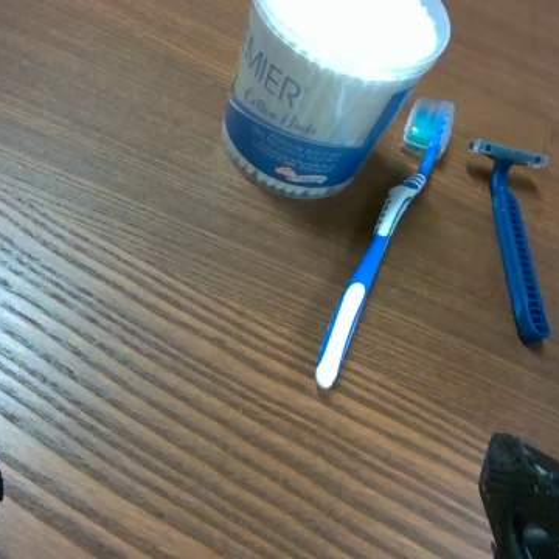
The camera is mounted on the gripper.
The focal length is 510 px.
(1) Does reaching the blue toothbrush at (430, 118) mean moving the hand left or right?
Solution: right
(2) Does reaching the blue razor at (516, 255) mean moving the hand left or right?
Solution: right
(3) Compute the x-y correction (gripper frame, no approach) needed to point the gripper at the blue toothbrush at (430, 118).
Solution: 0.105 m to the right, then 0.030 m up
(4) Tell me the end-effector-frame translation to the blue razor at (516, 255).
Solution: 0.137 m to the right, then 0.027 m down, then 0.161 m forward
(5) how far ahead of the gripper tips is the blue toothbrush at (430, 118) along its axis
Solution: 0.223 m
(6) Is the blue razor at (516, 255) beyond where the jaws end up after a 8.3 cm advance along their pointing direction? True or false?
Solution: true
